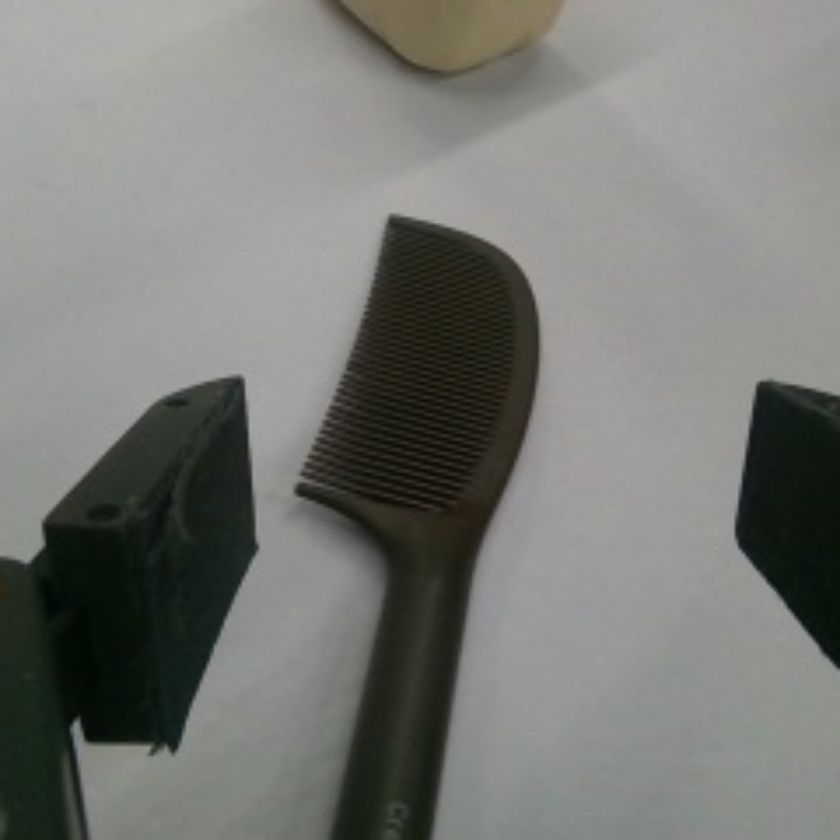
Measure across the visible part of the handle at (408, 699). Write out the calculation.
Actual span ≈ 1.7 cm
Edge pixels: (366, 691), (449, 707)
Apparent span = √((449 − 366)² + (707 − 691)²) = 85 px
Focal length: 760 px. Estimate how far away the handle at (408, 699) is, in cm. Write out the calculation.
Depth = focal length × actual span ÷ apparent span = 760 × 1.7 ÷ 85 = 15.2 cm
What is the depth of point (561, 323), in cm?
23.7
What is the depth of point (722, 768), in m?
0.18
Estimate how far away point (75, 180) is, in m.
0.21
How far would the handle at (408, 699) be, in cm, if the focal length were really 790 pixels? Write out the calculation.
Depth = focal length × actual span ÷ apparent span = 790 × 1.7 ÷ 85 = 15.8 cm
